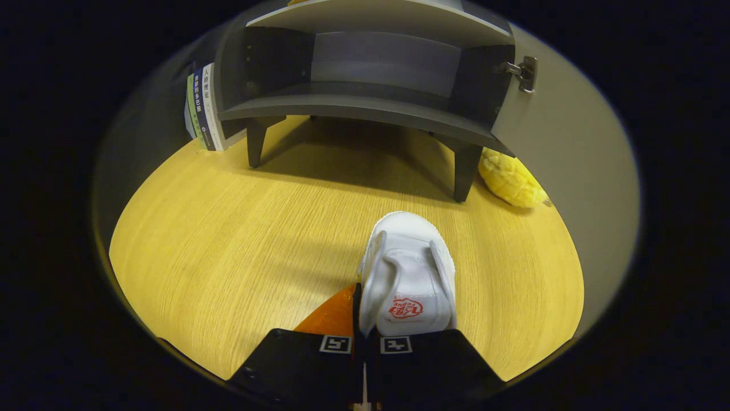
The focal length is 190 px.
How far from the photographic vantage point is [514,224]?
232mm

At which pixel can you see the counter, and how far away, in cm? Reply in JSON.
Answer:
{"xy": [228, 245], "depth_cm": 17.5}

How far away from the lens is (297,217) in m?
0.212

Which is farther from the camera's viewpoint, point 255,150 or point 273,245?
point 255,150

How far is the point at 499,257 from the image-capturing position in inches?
7.62

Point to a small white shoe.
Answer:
(409, 273)

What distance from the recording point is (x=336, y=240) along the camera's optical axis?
198 mm

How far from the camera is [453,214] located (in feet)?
0.771

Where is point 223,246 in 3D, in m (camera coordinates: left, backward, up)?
(0.177, -0.173, -0.047)

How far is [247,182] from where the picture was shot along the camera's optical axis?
24.5 cm

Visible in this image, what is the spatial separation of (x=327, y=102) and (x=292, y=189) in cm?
14.1

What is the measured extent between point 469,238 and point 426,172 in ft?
0.458

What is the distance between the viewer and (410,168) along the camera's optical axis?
29.2 cm

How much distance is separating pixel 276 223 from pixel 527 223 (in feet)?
1.260

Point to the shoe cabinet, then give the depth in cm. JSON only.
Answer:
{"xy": [365, 80], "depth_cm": 33.4}

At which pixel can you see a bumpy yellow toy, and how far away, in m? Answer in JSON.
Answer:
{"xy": [510, 180], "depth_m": 0.232}

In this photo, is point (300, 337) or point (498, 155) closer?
point (300, 337)

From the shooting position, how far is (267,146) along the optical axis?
31.6 cm

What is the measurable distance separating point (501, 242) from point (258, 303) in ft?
1.000

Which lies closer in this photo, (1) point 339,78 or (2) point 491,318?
(2) point 491,318

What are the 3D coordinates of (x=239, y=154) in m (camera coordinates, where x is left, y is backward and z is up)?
(0.265, -0.294, 0.135)
